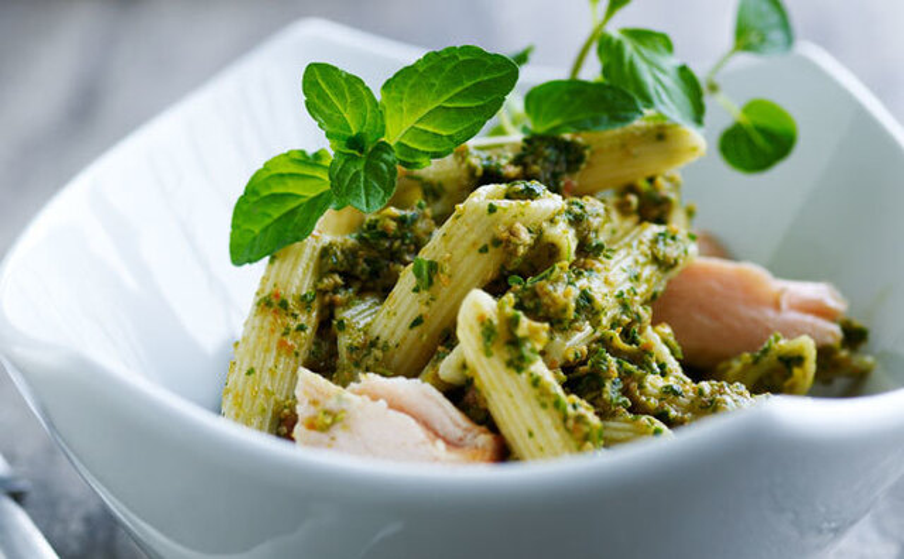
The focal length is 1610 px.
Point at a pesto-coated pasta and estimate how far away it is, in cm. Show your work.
Position in the image: (454, 271)
Edges: (372, 367), (530, 184)
Apparent size = sqrt((530 - 372)^2 + (367 - 184)^2) = 242 px
True size: about 5.0 cm
Distance from the camera = focal length * true size / apparent size = 1610 * 5.0 / 242 = 33.3 cm
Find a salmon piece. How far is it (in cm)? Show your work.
Position in the image: (389, 421)
Edges: (298, 404), (502, 443)
Apparent size = sqrt((502 - 298)^2 + (443 - 404)^2) = 208 px
True size: about 3.9 cm
Distance from the camera = focal length * true size / apparent size = 1610 * 3.9 / 208 = 30.2 cm
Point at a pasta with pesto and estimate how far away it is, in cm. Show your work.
Position in the image: (527, 311)
Edges: (245, 333), (838, 294)
Apparent size = sqrt((838 - 245)^2 + (333 - 294)^2) = 594 px
True size: about 12.4 cm
Distance from the camera = focal length * true size / apparent size = 1610 * 12.4 / 594 = 33.6 cm
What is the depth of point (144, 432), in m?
0.284
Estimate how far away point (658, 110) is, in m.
0.377
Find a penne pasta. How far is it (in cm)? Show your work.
Position in the image: (276, 338)
Edges: (247, 425), (312, 233)
Apparent size = sqrt((312 - 247)^2 + (425 - 233)^2) = 203 px
True size: about 4.3 cm
Distance from the camera = focal length * true size / apparent size = 1610 * 4.3 / 203 = 34.1 cm
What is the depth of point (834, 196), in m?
0.432
